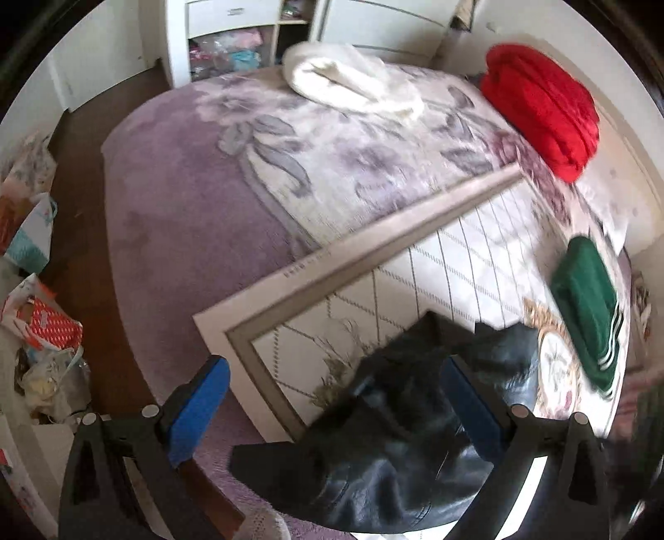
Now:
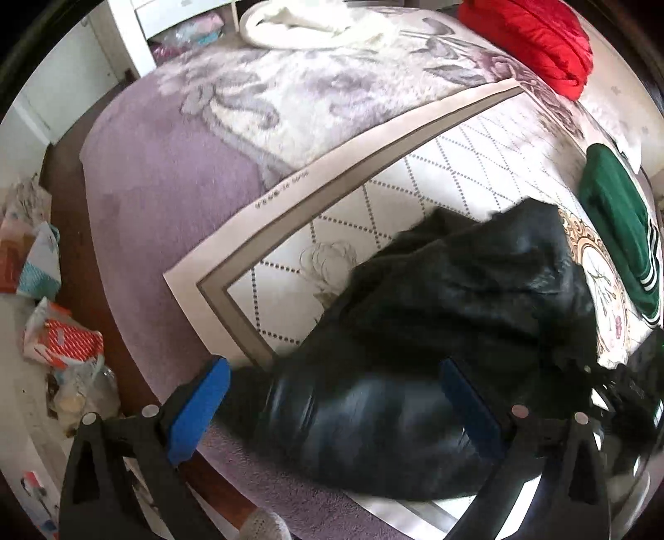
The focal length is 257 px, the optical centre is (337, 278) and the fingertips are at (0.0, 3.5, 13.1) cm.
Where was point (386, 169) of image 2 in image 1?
[393, 258]
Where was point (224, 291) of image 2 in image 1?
[249, 343]
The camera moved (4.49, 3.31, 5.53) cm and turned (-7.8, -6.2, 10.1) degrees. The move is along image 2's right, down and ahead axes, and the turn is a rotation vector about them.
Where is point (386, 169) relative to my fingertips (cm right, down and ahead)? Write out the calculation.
In image 1: (393, 258)
Lens distortion: too large to triangulate
Estimated depth ≈ 25.1 cm
Right of the camera ≈ 5.3 cm
Down from the camera ≈ -11.5 cm
Offset = (right, down, depth) - fingertips = (5.3, -11.5, 25.1) - (0.0, 3.5, 13.1) = (5.3, -15.0, 12.0) cm
Between the fingers? no
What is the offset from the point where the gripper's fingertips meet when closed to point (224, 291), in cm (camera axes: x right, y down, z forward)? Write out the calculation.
In image 1: (249, 343)
Lens distortion: small
Without the rotation = (249, 343) rotated by (7.8, 6.2, -10.1) degrees = (290, 317)
Shift in x = 290 - 224 = 66 px
Pixels from centre = 290 - 337 = -47 px
Depth = (focal length · move right - pixels from centre · move ahead) / shift = (257 · 4.49 - (-47) · 5.53) / 66 = (1153.93 - (-259.91)) / 66 = 1413.84 / 66 = 21.4 cm
Right of the camera ≈ -10.1 cm
Down from the camera ≈ 1.1 cm
Offset = (right, down, depth) - fingertips = (-10.1, 1.1, 21.4) - (0.0, 3.5, 13.1) = (-10.1, -2.4, 8.3) cm
Between the fingers? no
